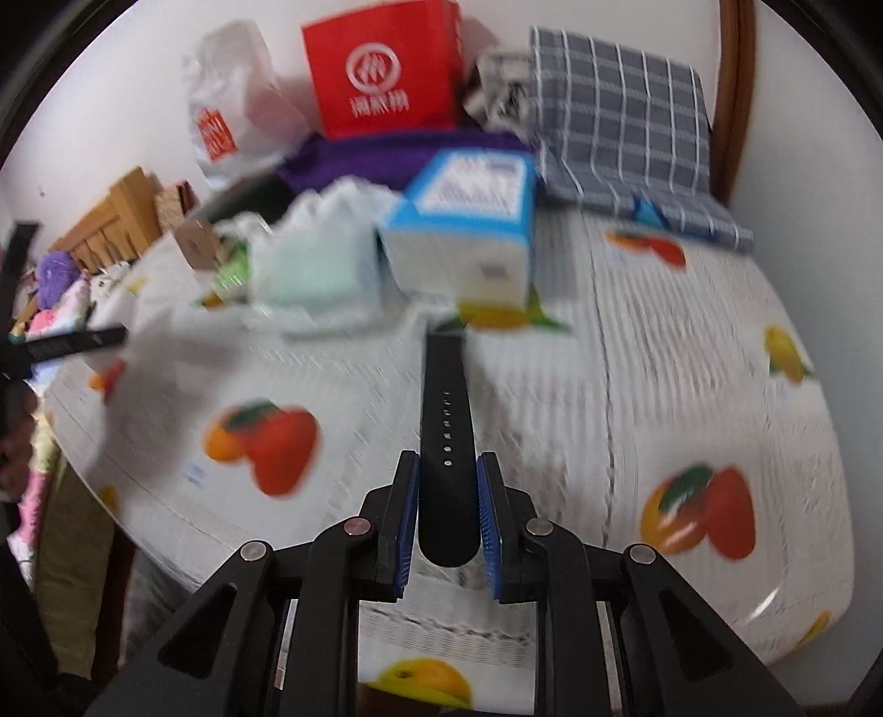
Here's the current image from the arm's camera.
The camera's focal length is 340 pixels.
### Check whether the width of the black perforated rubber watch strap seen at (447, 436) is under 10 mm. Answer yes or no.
No.

